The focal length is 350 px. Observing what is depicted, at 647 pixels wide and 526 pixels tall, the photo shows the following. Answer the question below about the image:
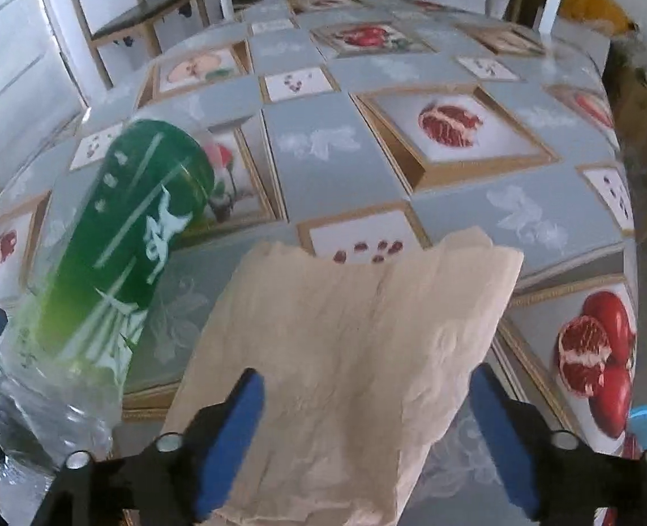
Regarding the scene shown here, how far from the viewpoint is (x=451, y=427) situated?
0.125m

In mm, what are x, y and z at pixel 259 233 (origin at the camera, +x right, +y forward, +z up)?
(-36, 192, 17)

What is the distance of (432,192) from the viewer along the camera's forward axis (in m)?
0.199

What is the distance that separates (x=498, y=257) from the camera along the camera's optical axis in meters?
0.136

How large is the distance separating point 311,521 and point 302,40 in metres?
0.438

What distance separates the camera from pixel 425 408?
0.380 feet

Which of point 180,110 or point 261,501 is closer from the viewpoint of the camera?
point 261,501

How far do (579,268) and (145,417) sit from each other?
241mm

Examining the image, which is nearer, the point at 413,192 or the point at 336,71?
the point at 413,192

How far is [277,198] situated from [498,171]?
0.145 m

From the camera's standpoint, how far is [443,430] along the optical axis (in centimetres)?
11.4

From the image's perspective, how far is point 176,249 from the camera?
0.191 meters

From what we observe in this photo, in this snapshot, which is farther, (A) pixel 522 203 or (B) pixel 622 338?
(A) pixel 522 203

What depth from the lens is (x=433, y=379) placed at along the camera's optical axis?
12.0 centimetres

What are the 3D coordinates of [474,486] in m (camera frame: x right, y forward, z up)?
(0.058, 0.108, -0.089)

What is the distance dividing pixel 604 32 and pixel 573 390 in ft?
5.637

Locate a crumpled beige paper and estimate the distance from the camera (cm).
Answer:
[346, 364], 14.0 cm

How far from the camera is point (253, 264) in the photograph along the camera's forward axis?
0.175 metres
